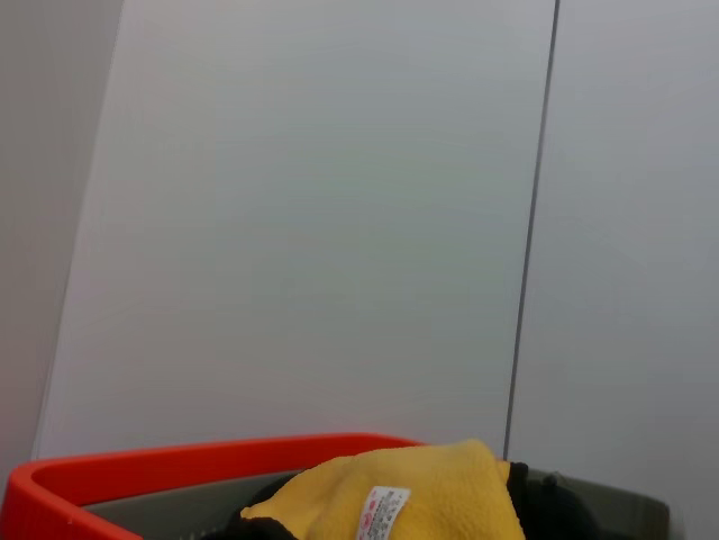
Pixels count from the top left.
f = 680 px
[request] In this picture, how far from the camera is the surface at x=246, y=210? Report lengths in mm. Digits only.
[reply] 529
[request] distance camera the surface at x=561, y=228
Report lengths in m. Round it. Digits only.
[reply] 0.64
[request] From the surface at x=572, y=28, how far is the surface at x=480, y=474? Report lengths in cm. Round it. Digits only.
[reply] 49
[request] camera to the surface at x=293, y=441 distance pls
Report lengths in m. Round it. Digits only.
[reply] 0.50
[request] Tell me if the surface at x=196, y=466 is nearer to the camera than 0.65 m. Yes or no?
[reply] yes
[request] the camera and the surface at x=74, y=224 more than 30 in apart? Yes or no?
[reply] no
